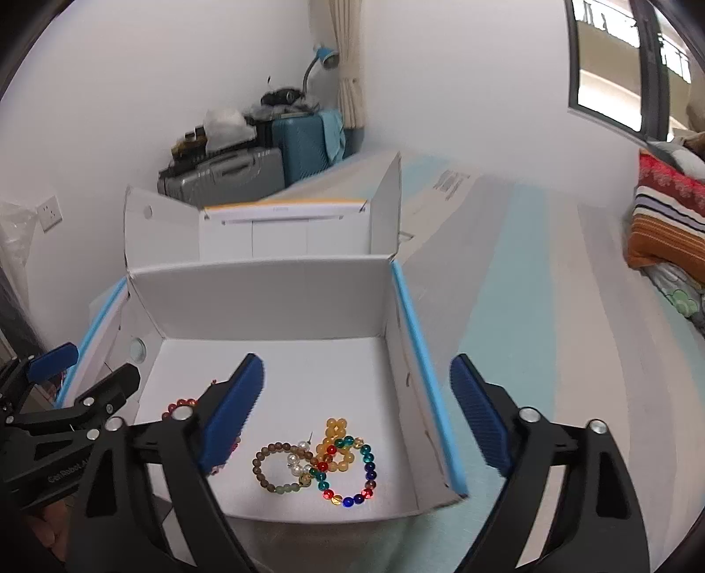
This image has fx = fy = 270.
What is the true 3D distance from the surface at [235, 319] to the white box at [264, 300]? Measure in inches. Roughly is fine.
About 2 in, straight-line.
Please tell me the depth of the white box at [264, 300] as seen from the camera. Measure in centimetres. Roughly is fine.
Depth: 30 cm.
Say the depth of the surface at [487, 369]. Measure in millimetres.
The depth is 304 mm.
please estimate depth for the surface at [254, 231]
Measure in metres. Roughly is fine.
Maybe 0.48 m.
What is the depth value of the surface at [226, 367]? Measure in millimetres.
Around 301 mm.
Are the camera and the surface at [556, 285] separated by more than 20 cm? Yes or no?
Yes
